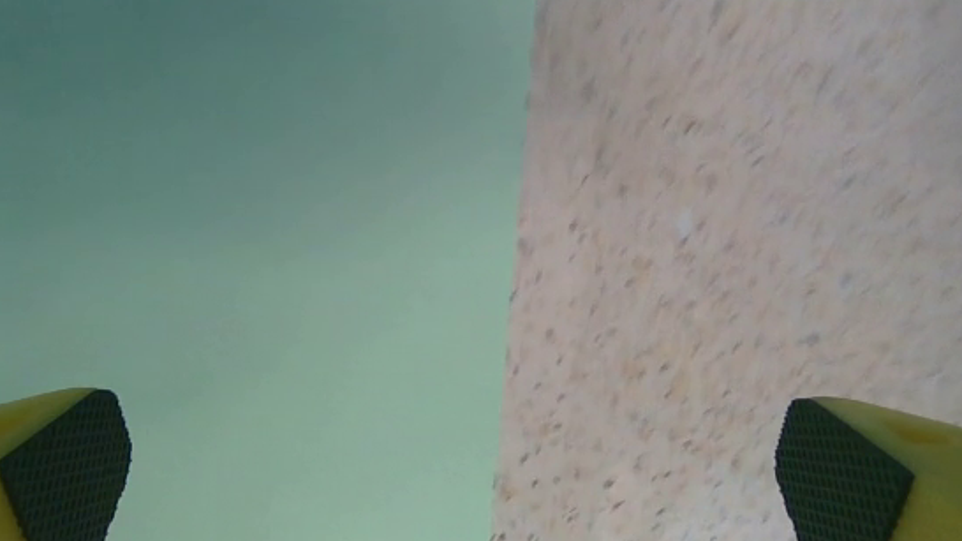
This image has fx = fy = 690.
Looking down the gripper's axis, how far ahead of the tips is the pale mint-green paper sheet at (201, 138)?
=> About 2.7 inches.
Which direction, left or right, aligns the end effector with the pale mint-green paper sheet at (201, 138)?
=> Left.
